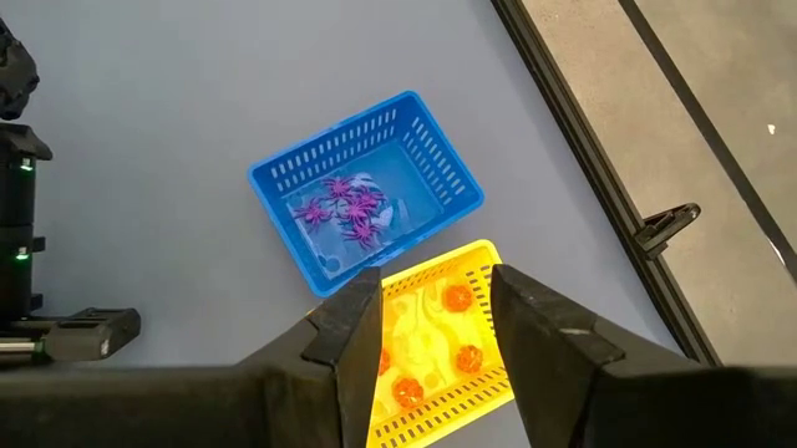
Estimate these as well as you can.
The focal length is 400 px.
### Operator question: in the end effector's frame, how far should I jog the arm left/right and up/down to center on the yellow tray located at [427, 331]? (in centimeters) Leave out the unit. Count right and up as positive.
(1.7, -14.9)

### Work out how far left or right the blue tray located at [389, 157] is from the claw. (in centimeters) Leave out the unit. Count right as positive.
-1.6

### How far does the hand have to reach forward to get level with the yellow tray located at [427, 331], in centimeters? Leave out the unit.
18.9

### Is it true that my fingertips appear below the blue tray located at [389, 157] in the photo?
yes

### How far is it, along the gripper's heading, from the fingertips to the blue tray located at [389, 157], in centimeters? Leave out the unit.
27.7

